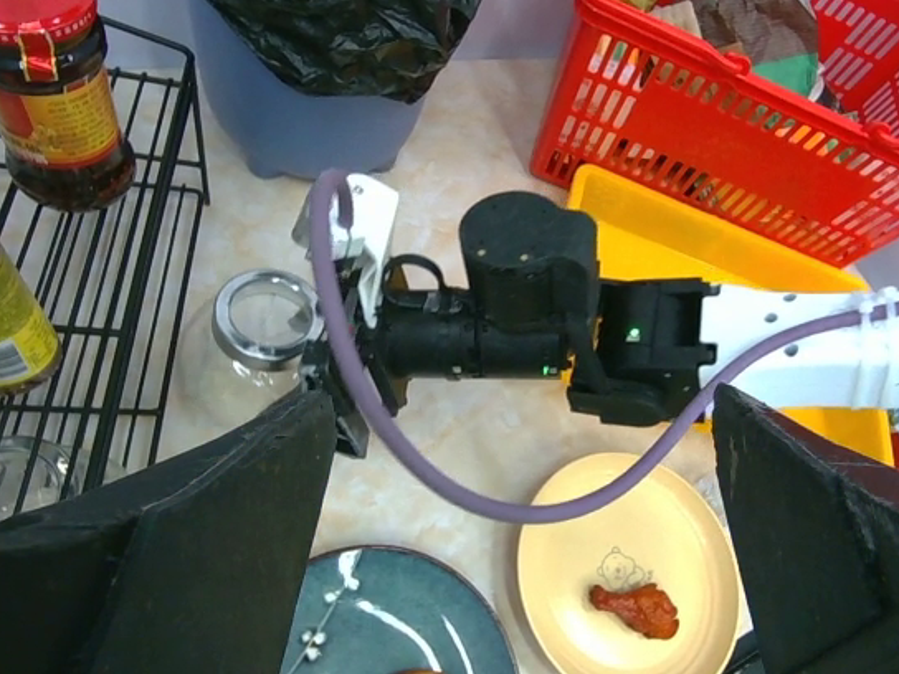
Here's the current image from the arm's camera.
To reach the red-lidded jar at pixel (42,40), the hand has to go left.
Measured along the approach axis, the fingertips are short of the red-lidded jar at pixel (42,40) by 21 cm.
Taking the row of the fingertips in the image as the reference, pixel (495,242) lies above it.
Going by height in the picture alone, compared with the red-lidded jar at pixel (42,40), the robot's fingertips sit lower.
